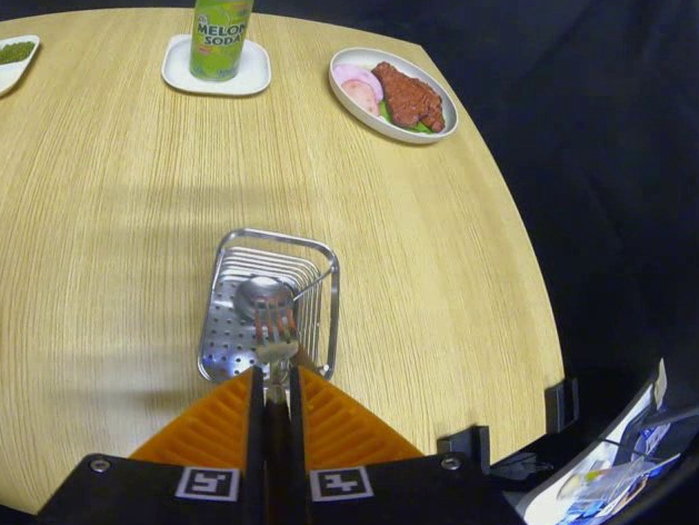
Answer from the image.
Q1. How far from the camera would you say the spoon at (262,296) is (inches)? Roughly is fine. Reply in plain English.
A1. It's about 11 inches away.

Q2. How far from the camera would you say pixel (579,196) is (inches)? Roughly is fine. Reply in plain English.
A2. It's about 21 inches away.

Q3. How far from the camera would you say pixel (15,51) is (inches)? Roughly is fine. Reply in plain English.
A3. It's about 10 inches away.

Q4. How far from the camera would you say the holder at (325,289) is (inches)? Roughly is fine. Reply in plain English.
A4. It's about 13 inches away.

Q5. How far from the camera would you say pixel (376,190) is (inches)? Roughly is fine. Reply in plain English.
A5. It's about 15 inches away.

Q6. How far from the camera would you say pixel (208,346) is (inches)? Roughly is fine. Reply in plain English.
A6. It's about 10 inches away.

